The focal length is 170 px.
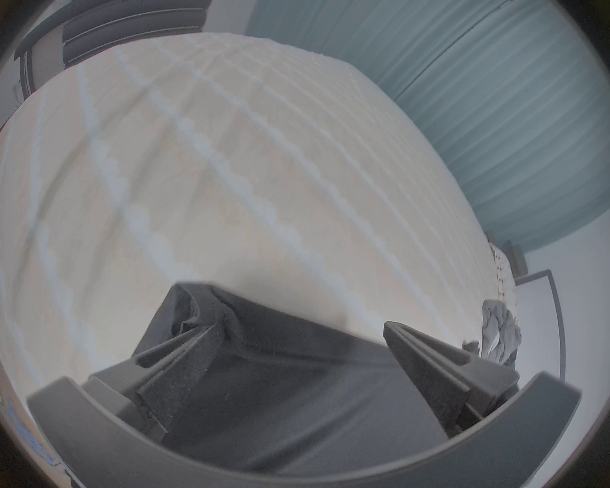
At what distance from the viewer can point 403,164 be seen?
0.331 metres

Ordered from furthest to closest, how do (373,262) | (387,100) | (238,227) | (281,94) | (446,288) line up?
(387,100), (446,288), (281,94), (373,262), (238,227)

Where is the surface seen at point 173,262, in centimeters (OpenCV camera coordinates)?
(-8.5, 1.2, 9.3)

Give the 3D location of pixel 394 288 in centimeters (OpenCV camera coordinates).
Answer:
(10.1, 5.0, 18.0)

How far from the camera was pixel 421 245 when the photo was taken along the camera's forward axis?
0.243 meters

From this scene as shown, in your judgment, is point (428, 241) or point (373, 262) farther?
point (428, 241)

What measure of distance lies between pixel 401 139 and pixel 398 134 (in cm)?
2.0

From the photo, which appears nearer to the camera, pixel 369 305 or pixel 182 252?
pixel 182 252

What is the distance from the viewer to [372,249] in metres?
0.182

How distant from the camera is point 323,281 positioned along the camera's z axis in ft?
0.463

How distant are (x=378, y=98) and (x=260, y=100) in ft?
2.103

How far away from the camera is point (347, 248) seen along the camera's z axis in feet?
0.541

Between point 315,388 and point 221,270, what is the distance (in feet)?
0.348

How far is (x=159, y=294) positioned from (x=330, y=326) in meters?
0.125

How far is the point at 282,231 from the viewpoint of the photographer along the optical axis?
0.138 m

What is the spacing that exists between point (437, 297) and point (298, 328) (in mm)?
241

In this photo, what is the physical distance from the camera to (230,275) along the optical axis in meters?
0.109

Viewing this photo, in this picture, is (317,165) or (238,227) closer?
(238,227)

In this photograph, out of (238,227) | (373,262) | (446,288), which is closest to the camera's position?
(238,227)

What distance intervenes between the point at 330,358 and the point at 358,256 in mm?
97

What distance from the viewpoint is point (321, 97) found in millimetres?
267

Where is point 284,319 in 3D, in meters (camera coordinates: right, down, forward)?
(-0.015, 0.053, 0.114)

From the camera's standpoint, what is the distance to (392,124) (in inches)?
17.27
